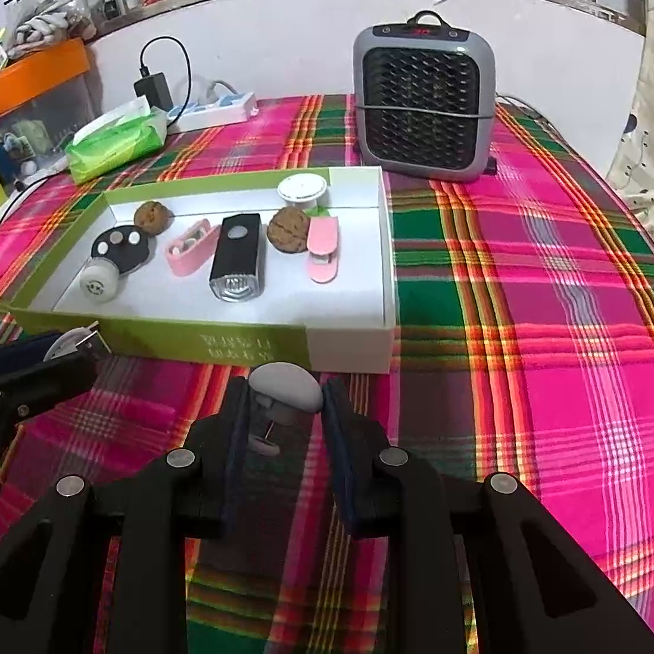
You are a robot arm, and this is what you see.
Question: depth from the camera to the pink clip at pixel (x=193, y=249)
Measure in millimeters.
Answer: 237

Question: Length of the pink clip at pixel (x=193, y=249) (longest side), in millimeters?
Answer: 44

